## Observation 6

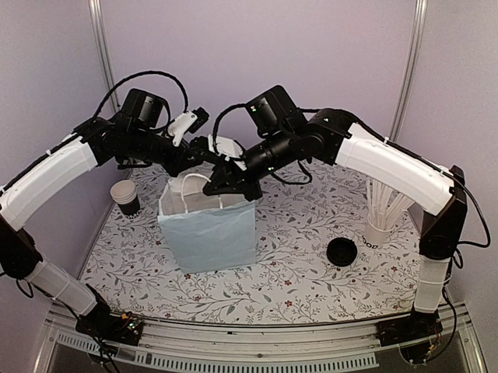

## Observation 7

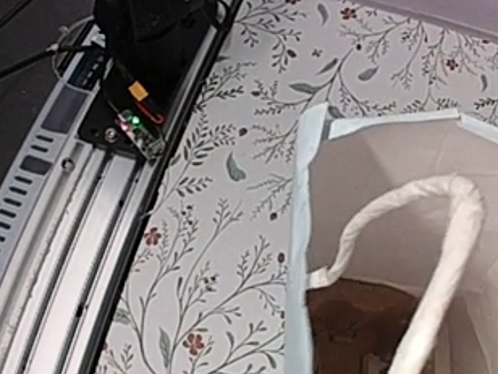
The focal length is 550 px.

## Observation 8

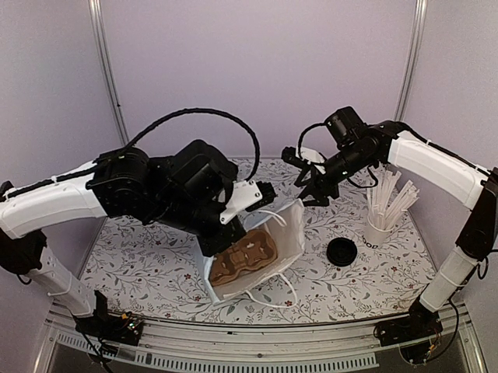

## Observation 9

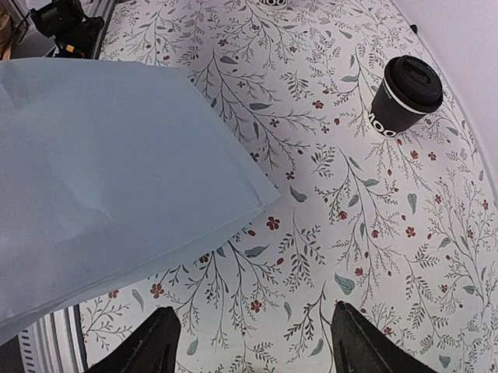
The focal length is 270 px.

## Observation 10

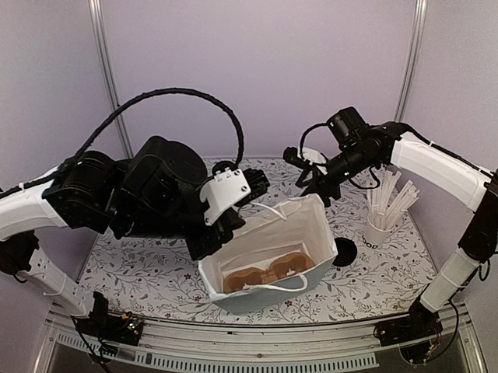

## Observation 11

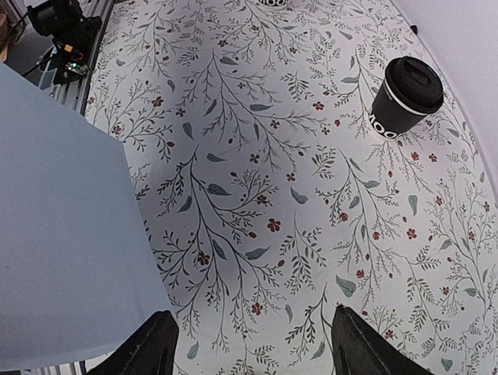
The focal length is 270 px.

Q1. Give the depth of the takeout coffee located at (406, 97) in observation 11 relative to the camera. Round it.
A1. 27 cm

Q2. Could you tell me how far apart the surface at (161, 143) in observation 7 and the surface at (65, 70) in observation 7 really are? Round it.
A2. 14 cm

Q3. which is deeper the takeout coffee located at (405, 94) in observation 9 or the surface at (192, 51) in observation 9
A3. the surface at (192, 51) in observation 9

